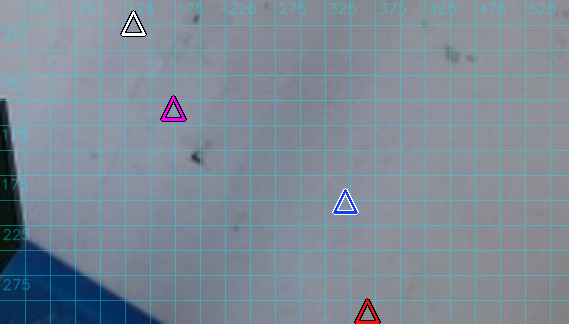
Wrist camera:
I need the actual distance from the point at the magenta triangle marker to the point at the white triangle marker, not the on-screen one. 52 millimeters
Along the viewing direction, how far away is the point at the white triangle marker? 328 millimeters
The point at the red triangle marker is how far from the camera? 322 millimeters
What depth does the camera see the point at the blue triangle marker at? 322 millimeters
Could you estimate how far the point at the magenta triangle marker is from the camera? 328 millimeters
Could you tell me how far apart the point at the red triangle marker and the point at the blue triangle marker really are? 57 millimeters
